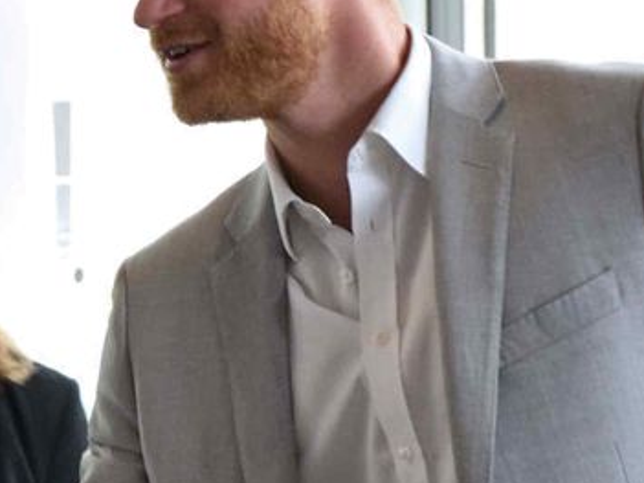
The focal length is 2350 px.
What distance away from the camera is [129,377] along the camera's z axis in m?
2.31

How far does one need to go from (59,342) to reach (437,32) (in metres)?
1.80

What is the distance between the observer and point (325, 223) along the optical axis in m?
2.20

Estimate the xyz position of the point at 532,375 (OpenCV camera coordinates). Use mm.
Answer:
(176, 114, 2056)

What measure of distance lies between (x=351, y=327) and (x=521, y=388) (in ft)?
0.64

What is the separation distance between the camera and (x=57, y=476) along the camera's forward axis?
3.32m

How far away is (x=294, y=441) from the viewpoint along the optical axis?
217 centimetres

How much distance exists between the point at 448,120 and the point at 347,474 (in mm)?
335

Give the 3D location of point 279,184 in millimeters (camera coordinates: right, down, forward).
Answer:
(-40, -54, 2252)

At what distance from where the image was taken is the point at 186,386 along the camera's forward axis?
2.21 m

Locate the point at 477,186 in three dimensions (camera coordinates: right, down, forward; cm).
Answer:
(14, -5, 213)

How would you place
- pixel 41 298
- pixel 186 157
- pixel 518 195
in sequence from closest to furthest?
pixel 518 195 → pixel 41 298 → pixel 186 157

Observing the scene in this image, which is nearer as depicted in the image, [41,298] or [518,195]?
[518,195]

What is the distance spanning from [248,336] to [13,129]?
372 cm

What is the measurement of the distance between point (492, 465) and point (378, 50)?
0.45m

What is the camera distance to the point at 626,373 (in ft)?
6.76

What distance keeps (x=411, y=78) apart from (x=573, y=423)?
380 mm

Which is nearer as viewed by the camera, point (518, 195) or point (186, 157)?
point (518, 195)

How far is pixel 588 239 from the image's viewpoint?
82.5 inches

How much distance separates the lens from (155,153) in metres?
9.77

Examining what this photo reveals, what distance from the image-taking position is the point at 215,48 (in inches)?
88.6

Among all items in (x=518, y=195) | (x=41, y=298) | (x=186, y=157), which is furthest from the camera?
(x=186, y=157)
